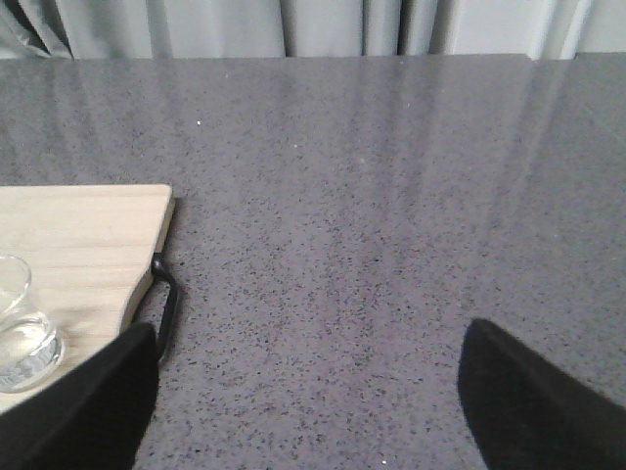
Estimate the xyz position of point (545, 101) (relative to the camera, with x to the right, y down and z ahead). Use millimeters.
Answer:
(278, -150, 588)

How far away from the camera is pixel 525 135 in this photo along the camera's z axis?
0.524 meters

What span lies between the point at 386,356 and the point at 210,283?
0.137m

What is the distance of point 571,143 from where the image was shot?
0.510 m

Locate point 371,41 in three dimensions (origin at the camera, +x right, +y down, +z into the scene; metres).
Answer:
(0.078, -0.263, 0.691)

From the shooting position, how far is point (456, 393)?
287mm

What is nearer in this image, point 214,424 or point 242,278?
point 214,424

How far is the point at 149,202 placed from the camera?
15.52 inches

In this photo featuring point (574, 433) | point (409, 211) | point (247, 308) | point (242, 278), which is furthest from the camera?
point (409, 211)

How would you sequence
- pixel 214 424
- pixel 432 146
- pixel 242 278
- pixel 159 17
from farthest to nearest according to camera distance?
1. pixel 159 17
2. pixel 432 146
3. pixel 242 278
4. pixel 214 424

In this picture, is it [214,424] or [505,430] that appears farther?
[214,424]

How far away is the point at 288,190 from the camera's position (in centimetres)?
44.0

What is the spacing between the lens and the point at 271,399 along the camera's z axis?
28.2 centimetres

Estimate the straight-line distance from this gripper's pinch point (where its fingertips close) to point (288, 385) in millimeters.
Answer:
184

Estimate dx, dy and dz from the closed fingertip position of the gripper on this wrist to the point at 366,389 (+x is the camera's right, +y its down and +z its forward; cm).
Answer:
(2.9, 6.7, 17.1)

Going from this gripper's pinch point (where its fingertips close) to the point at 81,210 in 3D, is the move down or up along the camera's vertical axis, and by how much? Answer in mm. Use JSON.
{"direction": "up", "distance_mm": 44}

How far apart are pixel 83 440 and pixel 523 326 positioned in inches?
11.99

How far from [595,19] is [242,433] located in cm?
72.9

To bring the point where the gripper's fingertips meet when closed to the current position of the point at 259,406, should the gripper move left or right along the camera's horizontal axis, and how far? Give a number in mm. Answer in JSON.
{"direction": "left", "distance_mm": 34}

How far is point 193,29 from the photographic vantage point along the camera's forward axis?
0.672 m

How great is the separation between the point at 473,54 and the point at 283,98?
1.015 feet

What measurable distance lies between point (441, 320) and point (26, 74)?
1.993 feet

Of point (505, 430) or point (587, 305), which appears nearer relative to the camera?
point (505, 430)

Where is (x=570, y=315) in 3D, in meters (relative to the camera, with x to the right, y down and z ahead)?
(0.175, 0.063, 0.333)

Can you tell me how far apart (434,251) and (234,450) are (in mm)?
209

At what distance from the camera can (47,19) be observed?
0.636 m

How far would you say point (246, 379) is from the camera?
0.957 feet
